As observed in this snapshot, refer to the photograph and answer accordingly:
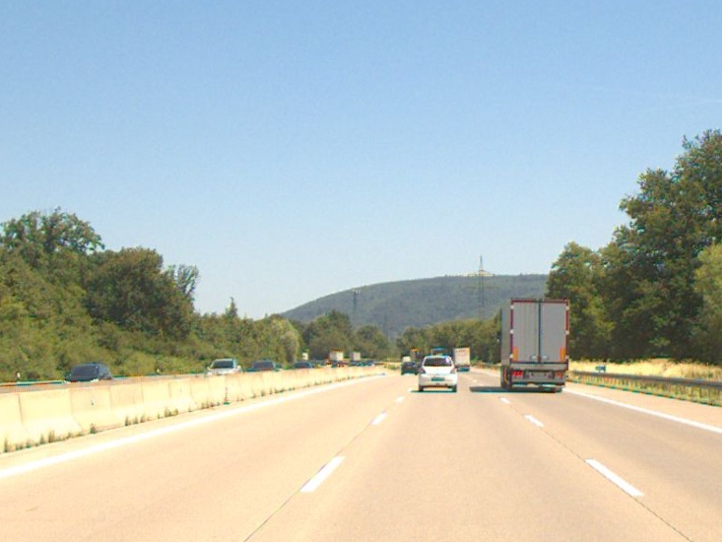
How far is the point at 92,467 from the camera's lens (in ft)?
70.1

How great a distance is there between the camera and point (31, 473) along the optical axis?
2026 centimetres

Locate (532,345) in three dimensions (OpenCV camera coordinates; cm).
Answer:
(743, 306, 6850)

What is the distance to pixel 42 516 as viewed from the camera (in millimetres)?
14888

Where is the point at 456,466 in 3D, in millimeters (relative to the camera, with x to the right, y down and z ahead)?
(1303, 2547, 21660)

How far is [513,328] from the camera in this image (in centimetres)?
6832

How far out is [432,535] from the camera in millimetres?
13427

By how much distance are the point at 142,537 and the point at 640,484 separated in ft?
24.9

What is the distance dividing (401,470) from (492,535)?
709cm

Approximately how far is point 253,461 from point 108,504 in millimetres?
6404

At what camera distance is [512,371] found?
224ft

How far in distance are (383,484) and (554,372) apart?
50464mm

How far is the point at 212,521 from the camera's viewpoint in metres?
14.5

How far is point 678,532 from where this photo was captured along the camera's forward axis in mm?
13631

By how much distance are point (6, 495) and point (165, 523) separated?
3420 millimetres

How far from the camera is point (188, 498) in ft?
55.4

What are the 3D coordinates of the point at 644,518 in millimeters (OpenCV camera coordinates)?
(2663, 2216, 14722)
